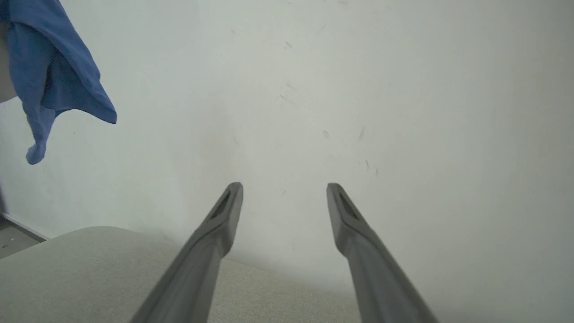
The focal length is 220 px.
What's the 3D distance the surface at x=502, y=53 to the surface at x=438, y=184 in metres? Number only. 0.202
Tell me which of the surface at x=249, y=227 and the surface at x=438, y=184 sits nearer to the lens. surface at x=438, y=184
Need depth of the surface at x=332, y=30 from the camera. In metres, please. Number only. 0.364
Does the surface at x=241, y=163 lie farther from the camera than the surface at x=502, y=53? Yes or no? yes
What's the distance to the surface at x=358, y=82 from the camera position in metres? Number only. 0.370
